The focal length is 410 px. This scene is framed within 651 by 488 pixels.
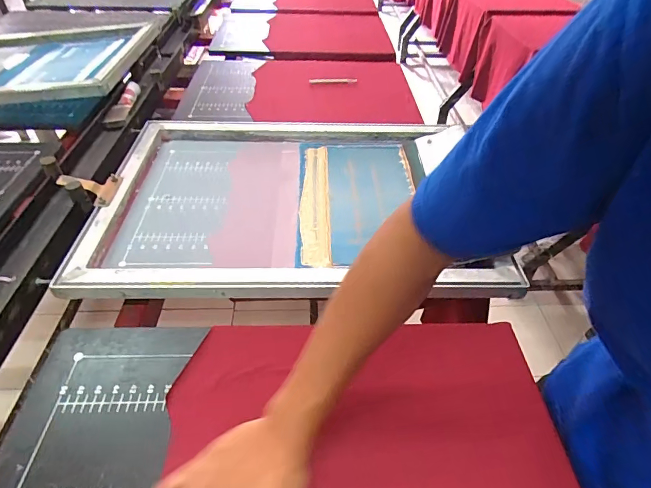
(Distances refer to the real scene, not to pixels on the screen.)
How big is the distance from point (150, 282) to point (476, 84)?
177.0 centimetres

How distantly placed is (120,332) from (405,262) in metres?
0.390

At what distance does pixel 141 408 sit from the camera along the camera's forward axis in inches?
18.25

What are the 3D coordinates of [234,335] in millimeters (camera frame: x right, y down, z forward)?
(-118, 119, 528)

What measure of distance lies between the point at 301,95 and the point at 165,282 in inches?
31.64

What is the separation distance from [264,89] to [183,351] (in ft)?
2.883

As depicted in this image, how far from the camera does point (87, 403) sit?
46.7 centimetres

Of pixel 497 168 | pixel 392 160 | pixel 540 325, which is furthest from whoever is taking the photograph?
pixel 540 325

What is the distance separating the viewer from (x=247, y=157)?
86.6 cm

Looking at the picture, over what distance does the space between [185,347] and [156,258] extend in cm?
18.0

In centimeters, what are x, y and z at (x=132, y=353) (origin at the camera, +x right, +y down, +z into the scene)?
(-24.6, 13.9, 51.7)

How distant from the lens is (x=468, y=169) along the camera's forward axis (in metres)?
0.307

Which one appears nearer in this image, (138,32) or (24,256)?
(24,256)

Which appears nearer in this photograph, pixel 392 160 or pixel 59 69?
pixel 392 160

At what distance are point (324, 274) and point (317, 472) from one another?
10.19 inches

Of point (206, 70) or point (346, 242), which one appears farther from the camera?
point (206, 70)

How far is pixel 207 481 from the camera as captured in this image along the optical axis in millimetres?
387

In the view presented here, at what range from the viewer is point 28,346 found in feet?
4.897

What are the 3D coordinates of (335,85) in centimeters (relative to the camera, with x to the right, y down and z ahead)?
(2.8, -45.9, 117.6)

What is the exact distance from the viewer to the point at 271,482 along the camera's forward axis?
1.227ft

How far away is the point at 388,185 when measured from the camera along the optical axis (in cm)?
79.6

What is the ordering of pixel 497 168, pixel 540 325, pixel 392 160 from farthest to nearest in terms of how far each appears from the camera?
pixel 540 325
pixel 392 160
pixel 497 168

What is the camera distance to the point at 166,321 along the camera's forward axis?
689 mm
